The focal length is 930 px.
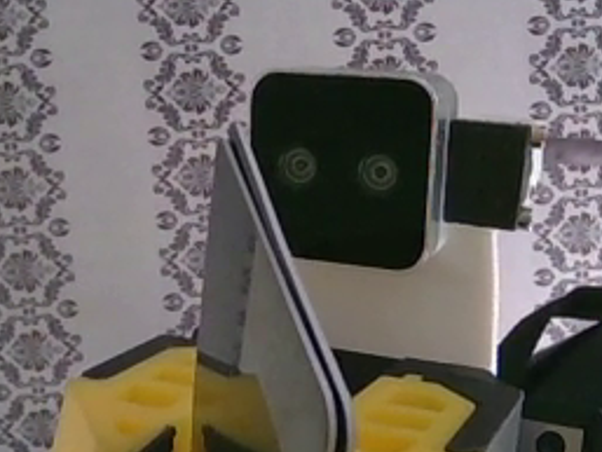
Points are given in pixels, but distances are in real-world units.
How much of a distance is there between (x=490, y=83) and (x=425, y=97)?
0.477 metres

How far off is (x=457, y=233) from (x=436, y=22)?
1.528 ft

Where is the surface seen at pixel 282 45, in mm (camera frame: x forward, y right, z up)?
(641, -13, 125)

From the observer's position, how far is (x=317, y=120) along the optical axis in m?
0.199

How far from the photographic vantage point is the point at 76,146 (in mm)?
650

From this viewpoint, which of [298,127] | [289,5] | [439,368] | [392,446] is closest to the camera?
[392,446]

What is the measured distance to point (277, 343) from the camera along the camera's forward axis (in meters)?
0.086

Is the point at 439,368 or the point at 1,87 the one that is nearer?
the point at 439,368

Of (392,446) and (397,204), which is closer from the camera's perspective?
(392,446)

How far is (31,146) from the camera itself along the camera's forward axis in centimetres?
64.8

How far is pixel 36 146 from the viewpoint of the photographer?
0.649 meters

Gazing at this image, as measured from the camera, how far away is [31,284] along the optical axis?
2.184ft

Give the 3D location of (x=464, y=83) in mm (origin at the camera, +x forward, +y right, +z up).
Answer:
(648, 115, 100)

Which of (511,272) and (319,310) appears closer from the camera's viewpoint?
(319,310)

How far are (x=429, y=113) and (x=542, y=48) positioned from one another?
0.486 m

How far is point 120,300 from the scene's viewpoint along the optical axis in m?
0.670

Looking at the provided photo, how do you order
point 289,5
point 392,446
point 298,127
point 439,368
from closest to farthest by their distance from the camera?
point 392,446
point 439,368
point 298,127
point 289,5

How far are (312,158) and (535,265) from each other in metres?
0.503

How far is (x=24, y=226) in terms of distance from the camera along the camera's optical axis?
2.159 feet

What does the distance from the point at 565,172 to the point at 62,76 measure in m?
0.362

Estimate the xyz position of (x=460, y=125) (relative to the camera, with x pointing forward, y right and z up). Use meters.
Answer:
(0.198, 0.034, 0.022)

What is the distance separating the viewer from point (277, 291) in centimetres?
8.7

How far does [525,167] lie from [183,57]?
0.475 meters
